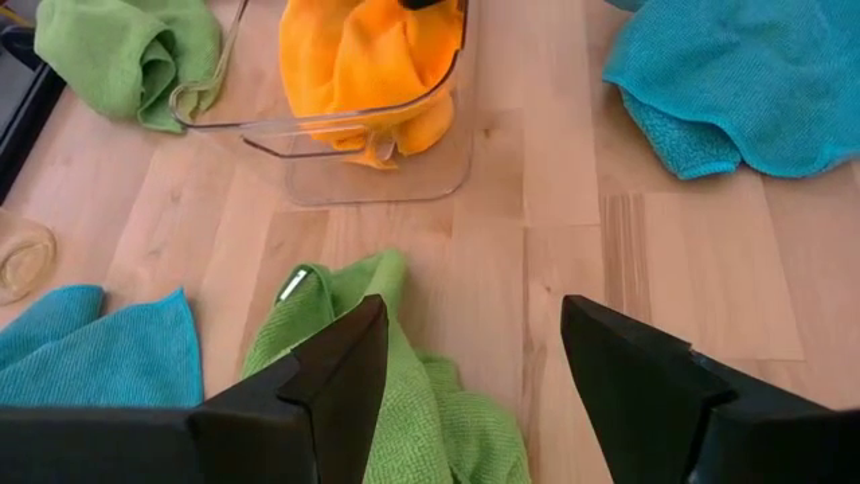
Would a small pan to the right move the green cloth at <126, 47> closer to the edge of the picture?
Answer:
yes
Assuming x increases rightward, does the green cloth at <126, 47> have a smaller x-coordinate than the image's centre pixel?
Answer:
yes
